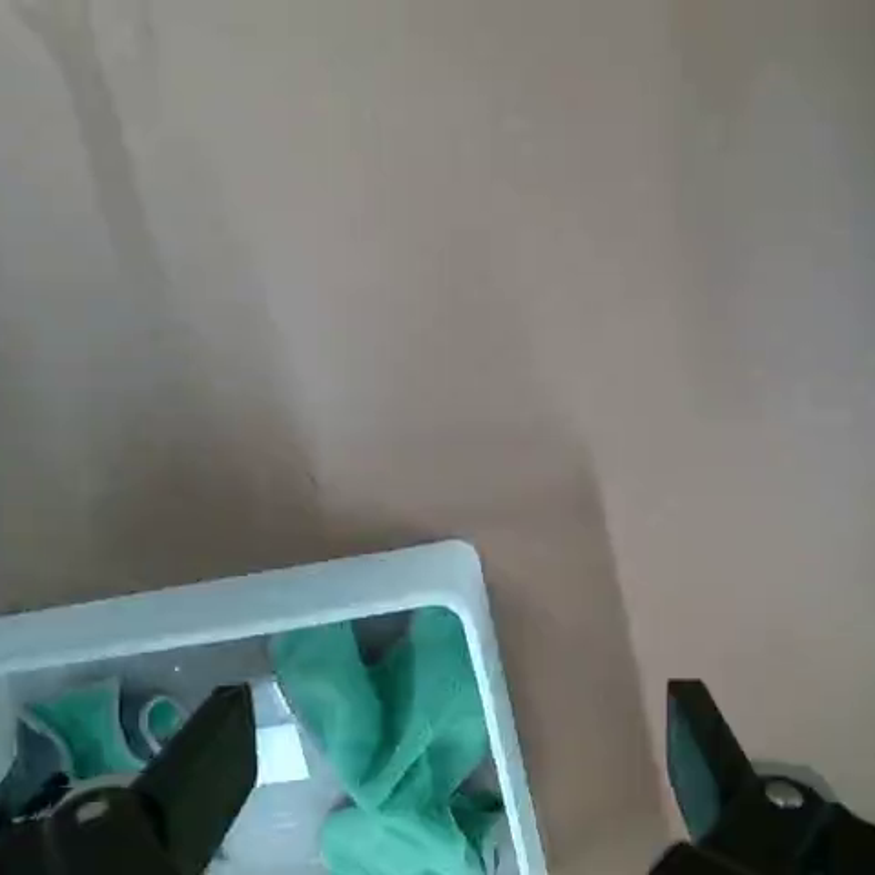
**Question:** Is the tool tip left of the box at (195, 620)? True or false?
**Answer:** False.

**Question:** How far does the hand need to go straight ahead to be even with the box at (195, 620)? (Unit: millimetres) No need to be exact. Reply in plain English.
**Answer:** About 153 mm, forward only.

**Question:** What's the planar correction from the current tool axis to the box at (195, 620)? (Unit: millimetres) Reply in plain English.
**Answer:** Go 130 mm to the left and 44 mm down.

